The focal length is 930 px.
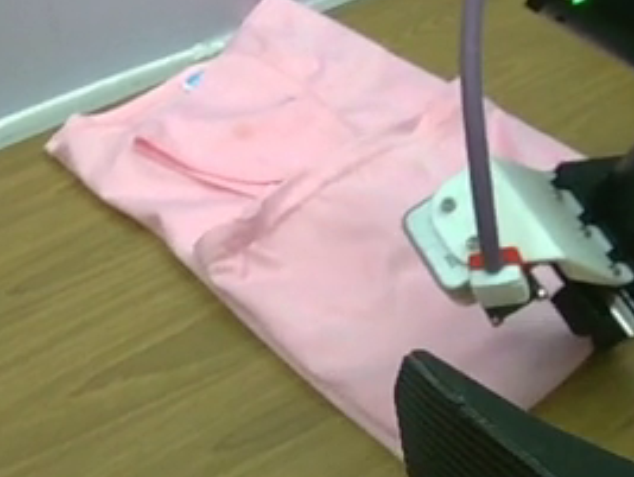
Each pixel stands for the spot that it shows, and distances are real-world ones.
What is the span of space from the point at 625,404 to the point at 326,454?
0.152 metres

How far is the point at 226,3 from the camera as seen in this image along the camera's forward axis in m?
0.736

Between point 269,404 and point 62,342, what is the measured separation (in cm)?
12.9

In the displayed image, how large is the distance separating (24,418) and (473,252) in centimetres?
26.7

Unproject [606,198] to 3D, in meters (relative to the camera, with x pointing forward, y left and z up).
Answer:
(0.406, -0.118, 0.016)

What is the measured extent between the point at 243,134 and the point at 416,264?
0.161m

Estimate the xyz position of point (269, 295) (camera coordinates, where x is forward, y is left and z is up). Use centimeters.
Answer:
(52.1, 2.7, -3.2)

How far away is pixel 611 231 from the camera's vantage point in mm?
403

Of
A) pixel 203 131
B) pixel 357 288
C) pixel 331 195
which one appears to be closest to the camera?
pixel 357 288

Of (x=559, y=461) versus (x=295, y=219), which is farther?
(x=295, y=219)

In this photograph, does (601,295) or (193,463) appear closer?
(601,295)

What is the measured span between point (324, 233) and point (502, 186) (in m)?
0.185

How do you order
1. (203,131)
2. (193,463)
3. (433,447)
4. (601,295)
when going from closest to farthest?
(433,447) < (601,295) < (193,463) < (203,131)

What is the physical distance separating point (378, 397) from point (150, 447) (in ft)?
0.396

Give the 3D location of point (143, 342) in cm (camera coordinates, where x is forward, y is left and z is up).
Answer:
(52.6, 10.0, -6.0)

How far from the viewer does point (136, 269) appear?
0.567 meters

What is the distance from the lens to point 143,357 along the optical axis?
0.519 m

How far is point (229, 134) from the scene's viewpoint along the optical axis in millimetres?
626

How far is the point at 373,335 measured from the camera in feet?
1.666

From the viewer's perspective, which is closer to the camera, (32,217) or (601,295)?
(601,295)

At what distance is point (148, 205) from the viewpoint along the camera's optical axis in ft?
1.927

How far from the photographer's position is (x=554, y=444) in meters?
0.106

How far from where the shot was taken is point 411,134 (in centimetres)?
61.1
